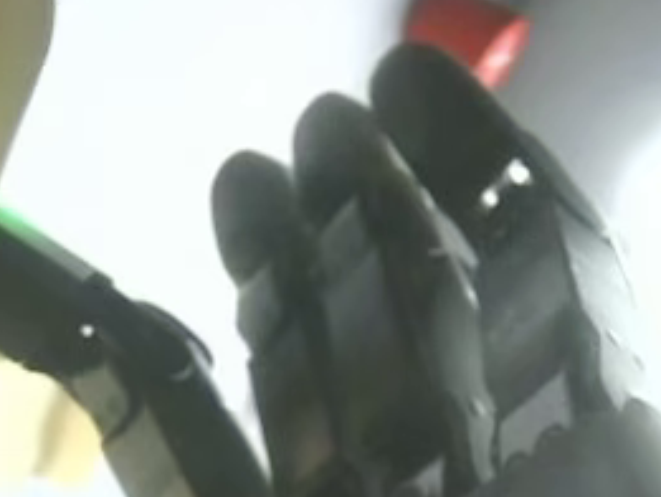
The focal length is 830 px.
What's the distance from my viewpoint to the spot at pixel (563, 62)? Approx. 35.5 cm.
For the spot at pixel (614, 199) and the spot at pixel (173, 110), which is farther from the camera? The spot at pixel (614, 199).
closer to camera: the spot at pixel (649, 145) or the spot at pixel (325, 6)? The spot at pixel (325, 6).
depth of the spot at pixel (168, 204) Approx. 24.5 cm.
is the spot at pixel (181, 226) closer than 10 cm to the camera Nope.
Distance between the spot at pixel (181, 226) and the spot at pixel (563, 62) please Approx. 18.0 cm.
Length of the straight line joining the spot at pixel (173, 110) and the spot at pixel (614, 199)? Approx. 21.5 cm.
